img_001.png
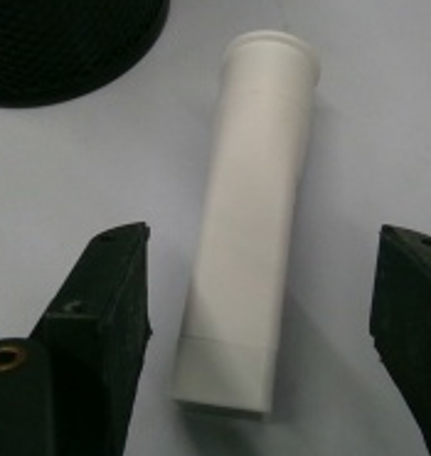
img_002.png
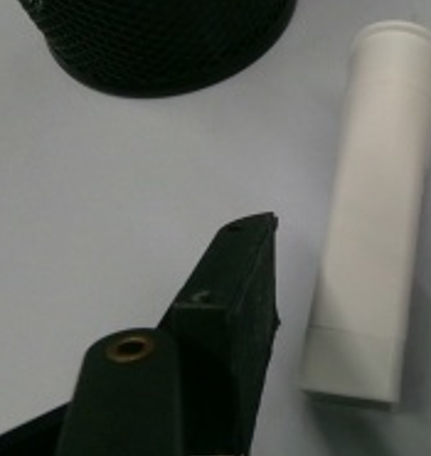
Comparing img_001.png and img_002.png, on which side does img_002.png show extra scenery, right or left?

left

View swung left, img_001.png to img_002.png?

yes

